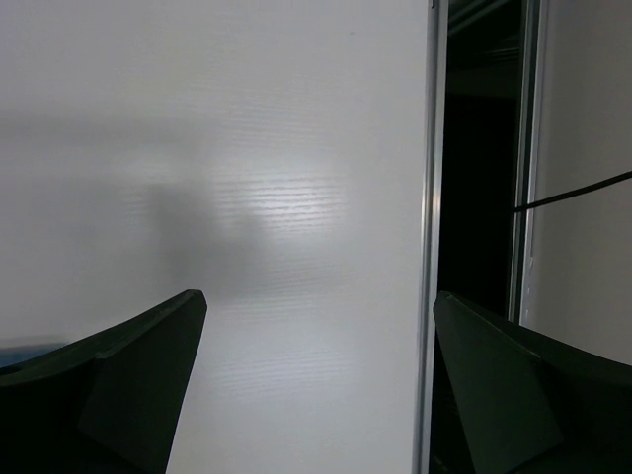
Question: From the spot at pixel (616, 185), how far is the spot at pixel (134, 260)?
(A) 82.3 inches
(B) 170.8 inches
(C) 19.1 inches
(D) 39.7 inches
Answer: C

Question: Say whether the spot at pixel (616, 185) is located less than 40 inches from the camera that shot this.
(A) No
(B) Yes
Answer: B

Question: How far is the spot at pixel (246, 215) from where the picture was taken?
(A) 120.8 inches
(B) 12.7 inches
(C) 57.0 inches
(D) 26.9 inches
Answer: B

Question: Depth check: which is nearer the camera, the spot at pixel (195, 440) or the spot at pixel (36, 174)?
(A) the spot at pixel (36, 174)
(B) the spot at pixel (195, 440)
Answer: A

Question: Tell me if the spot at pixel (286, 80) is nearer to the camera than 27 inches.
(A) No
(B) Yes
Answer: B

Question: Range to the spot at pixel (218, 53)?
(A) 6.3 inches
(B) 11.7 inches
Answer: B

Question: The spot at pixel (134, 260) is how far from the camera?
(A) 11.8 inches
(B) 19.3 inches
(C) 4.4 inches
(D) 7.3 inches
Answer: A

